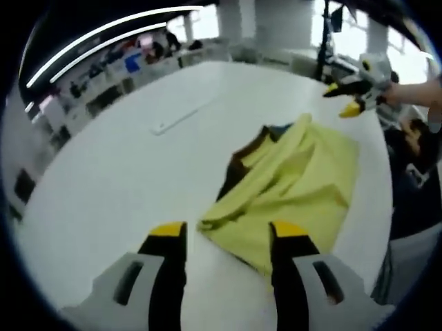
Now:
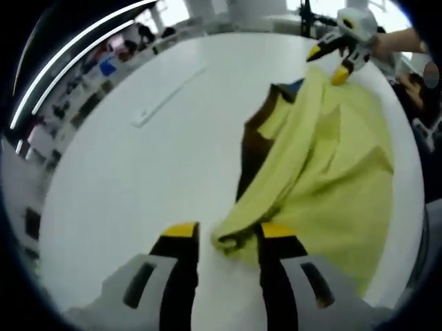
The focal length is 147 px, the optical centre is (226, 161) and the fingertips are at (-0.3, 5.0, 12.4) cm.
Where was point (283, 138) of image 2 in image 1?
[258, 168]
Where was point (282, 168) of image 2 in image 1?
[250, 187]
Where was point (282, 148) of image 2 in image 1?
[255, 175]
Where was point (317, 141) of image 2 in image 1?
[283, 173]
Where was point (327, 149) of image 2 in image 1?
[288, 180]
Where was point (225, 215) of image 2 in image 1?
[208, 208]
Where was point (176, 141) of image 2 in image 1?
[184, 154]
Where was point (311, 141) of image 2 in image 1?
[276, 171]
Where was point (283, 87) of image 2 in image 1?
[272, 129]
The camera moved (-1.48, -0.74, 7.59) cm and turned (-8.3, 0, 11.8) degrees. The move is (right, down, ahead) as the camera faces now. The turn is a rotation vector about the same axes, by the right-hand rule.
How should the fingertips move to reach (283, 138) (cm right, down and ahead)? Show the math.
Same point in image 1: (258, 168)
Lens distortion: too large to triangulate
Depth by eye ~ 15.2 cm
Right of the camera ~ 6.2 cm
Down from the camera ~ -2.5 cm
From the fingertips = (right, down, depth) - fingertips = (6.2, -2.5, 15.2) - (-0.3, 5.0, 12.4) = (6.5, -7.5, 2.8) cm
Between the fingers? no
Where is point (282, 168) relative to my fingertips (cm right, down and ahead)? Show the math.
Same point in image 1: (250, 187)
Lens distortion: small
With the camera's turn undone = (250, 187) rotated by (8.3, 0, -11.8) degrees = (252, 160)
Parallax in x = 252 - 282 = -30 px
Pixels from centre = 252 - 226 = 26 px
Depth = (focal length * move right - pixels from centre * move ahead) / parallax = (147 * (-1.48) - 26 * 7.59) / (-30) = (-217.56 - 197.34) / (-30) = -414.9 / (-30) = 13.8 cm
Right of the camera ~ 5.5 cm
Down from the camera ~ 0.7 cm
From the fingertips = (right, down, depth) - fingertips = (5.5, 0.7, 13.8) - (-0.3, 5.0, 12.4) = (5.8, -4.3, 1.4) cm
Between the fingers? no
